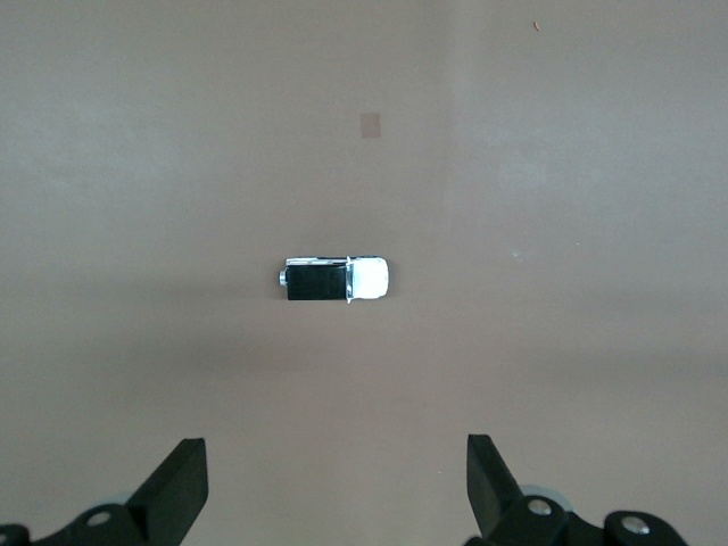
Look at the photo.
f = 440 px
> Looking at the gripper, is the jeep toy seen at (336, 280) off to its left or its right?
left
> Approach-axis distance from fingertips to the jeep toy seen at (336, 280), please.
It's 366 mm.
